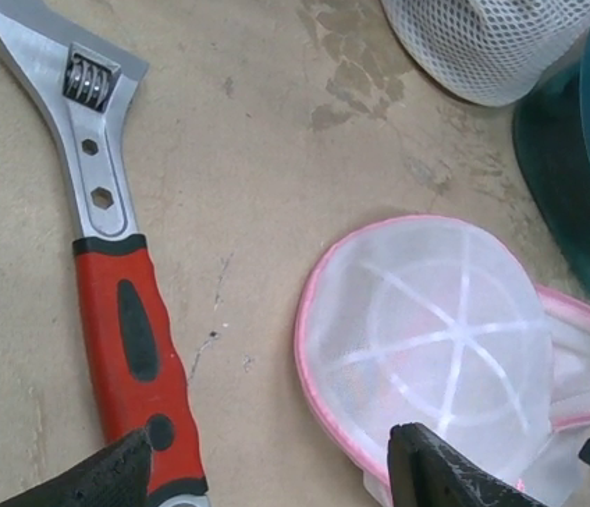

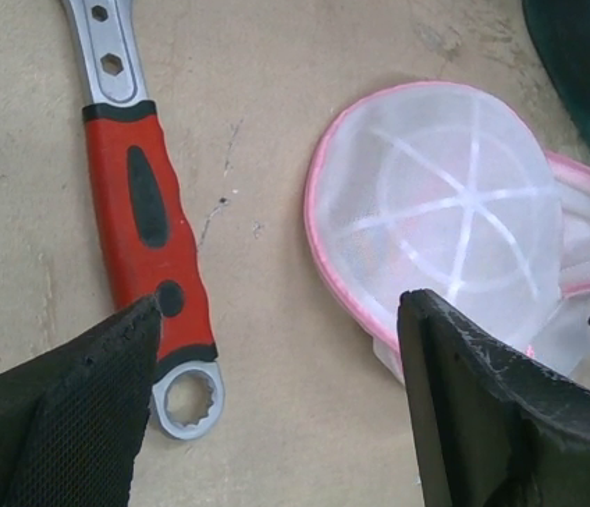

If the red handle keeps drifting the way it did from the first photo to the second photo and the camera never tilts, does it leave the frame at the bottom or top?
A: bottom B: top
B
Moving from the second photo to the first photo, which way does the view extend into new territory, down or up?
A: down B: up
B
